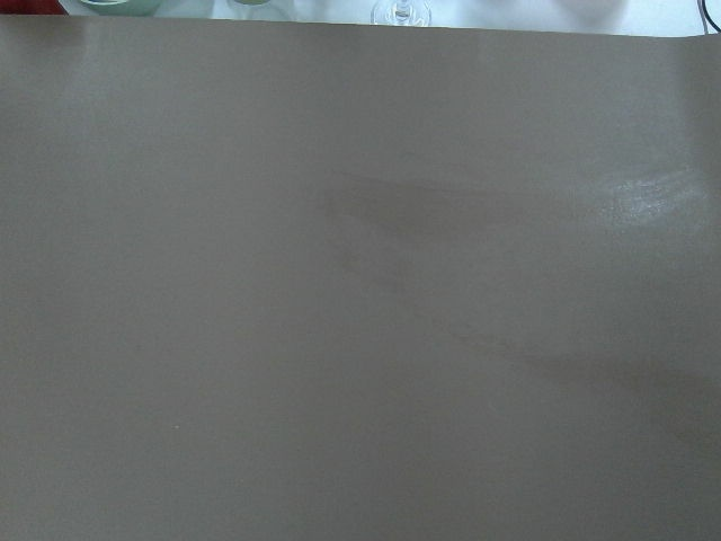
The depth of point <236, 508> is 0.425m.
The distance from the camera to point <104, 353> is 0.449m.
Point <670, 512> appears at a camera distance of 0.424m.
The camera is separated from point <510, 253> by 0.465m.
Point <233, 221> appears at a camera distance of 0.471m.
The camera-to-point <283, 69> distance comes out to 0.500m.
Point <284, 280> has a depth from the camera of 0.461m.
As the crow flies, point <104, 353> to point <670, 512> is 0.489m.
